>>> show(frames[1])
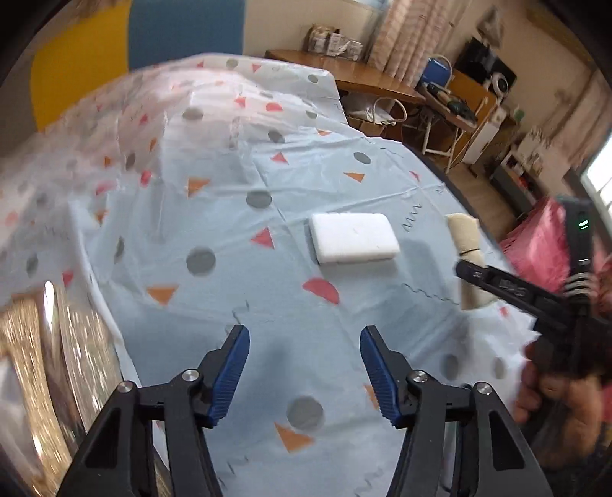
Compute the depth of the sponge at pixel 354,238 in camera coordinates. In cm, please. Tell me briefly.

Approximately 24.6 cm.

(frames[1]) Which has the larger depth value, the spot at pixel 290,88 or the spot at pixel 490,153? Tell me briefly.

I'd go with the spot at pixel 490,153.

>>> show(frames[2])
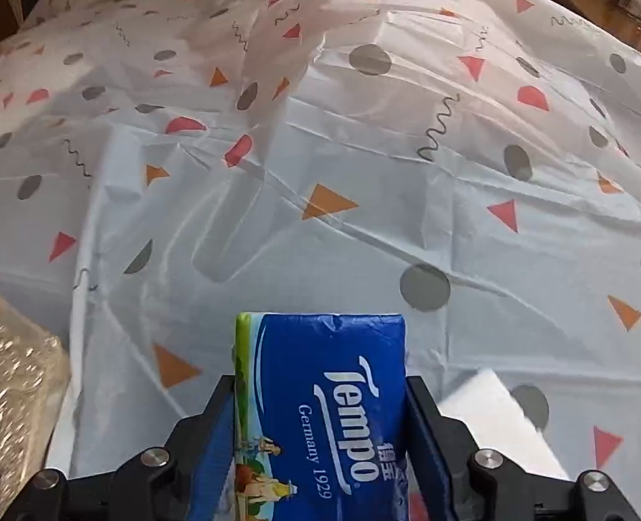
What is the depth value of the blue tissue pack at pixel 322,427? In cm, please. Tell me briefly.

Somewhere near 9.5 cm.

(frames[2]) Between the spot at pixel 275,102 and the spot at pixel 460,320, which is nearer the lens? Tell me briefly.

The spot at pixel 460,320 is nearer the lens.

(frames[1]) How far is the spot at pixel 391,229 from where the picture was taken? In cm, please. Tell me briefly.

Somewhere near 29.2 cm.

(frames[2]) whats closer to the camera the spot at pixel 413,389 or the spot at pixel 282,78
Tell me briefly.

The spot at pixel 413,389.

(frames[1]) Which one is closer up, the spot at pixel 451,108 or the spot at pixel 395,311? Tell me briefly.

Pretty sure it's the spot at pixel 395,311.

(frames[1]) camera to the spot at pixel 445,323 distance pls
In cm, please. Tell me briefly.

The depth is 23.8 cm.

